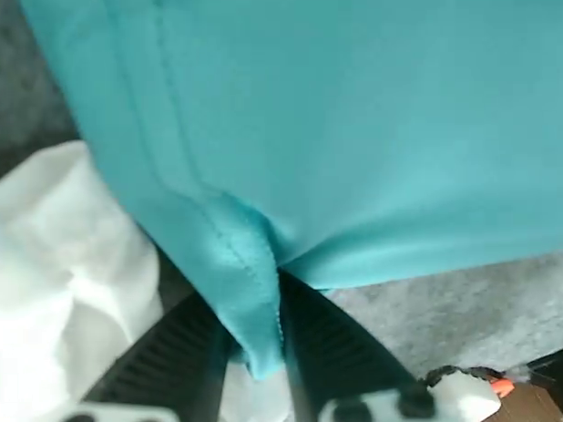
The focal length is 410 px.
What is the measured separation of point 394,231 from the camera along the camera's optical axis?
4.65 inches

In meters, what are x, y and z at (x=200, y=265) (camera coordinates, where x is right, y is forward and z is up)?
(-0.019, 0.099, -0.013)

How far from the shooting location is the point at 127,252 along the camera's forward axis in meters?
0.085

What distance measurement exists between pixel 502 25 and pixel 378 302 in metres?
0.101

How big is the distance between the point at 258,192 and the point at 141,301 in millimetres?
36

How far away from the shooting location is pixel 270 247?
0.107m

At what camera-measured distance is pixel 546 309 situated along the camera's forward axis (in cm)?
20.3

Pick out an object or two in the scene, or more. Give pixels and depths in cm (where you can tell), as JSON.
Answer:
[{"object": "white shirt", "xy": [62, 266]}, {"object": "grey table cover", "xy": [462, 303], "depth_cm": 17.5}]

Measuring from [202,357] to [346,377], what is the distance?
0.032 meters

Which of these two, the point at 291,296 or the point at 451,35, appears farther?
the point at 291,296

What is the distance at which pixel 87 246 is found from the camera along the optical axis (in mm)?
77

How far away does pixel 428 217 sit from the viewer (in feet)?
0.383

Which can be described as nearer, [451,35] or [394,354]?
[451,35]

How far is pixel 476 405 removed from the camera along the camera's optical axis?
23.8 centimetres

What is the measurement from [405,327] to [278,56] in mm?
138

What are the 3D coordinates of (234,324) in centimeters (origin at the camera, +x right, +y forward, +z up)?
(-1.2, 10.8, -3.0)

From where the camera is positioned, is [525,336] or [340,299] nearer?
[340,299]

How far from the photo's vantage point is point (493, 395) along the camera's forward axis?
251 millimetres
